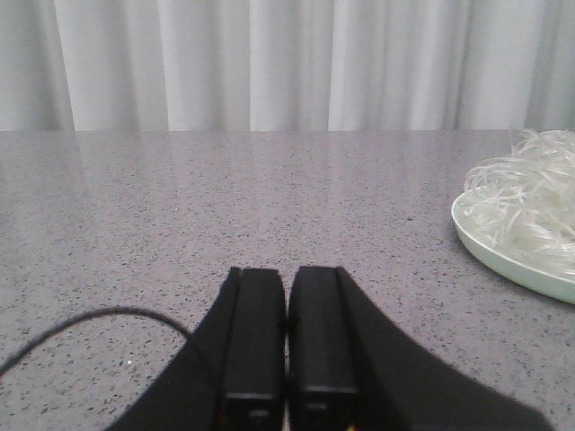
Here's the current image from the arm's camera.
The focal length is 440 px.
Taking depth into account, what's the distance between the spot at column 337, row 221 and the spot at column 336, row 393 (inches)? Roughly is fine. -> 12 in.
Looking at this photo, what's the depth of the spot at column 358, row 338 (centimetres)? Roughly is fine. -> 8 cm.
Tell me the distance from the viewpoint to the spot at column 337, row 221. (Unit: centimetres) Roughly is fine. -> 38 cm.
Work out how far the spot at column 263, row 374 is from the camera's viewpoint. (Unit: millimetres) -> 76 mm.
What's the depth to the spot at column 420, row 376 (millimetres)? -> 68 mm.
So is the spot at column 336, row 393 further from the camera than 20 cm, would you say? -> Nope.
